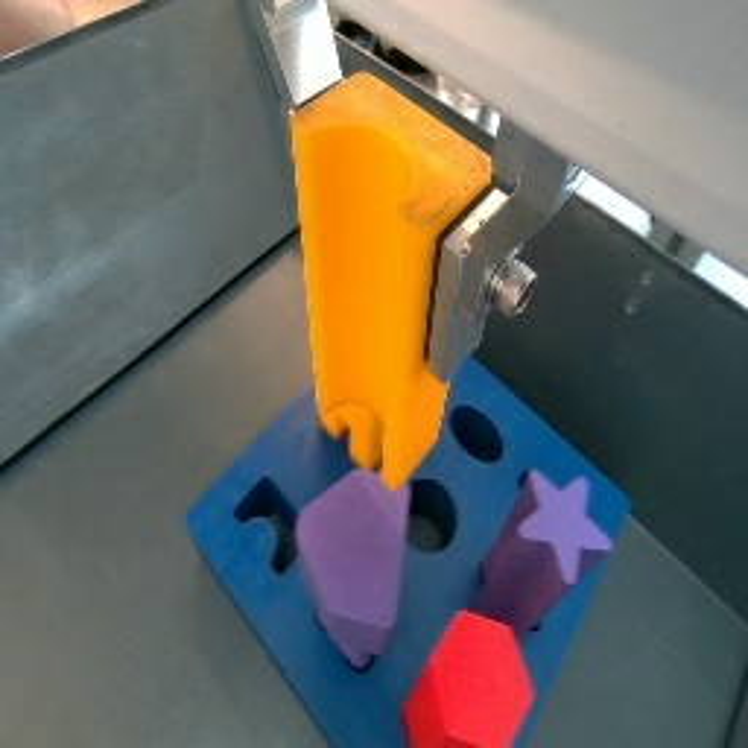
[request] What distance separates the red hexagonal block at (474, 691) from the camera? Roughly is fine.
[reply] 18cm
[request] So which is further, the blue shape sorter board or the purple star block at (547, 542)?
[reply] The blue shape sorter board
